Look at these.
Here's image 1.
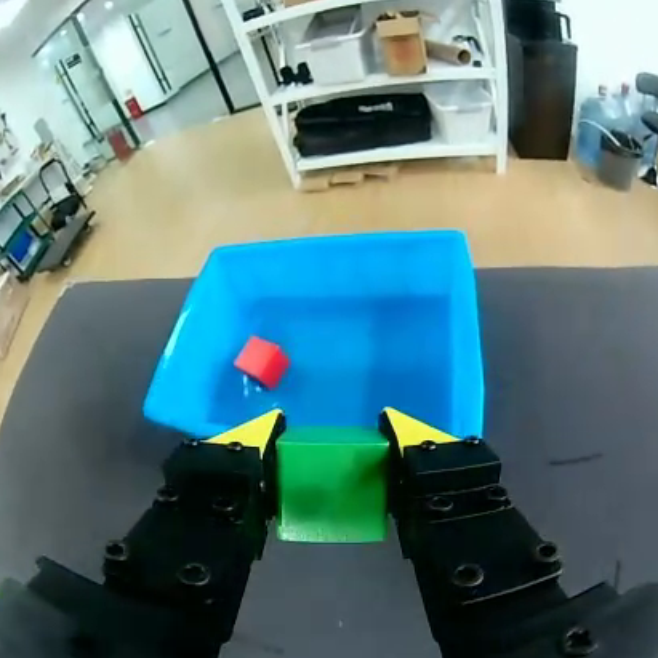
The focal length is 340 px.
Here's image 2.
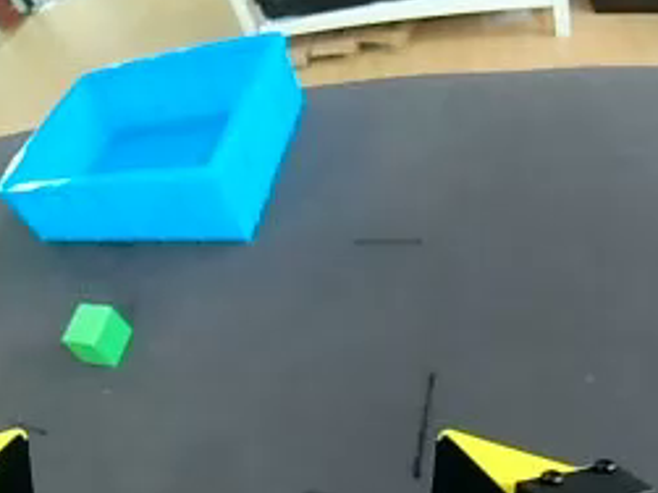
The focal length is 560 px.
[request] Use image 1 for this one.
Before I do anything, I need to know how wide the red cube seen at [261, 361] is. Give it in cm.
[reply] 3.9 cm
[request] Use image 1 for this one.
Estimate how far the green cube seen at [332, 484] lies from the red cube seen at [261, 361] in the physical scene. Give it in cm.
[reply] 18.5 cm
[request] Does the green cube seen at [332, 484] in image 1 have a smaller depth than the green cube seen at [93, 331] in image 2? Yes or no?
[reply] Yes
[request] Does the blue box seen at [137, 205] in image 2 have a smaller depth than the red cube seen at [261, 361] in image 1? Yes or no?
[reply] No
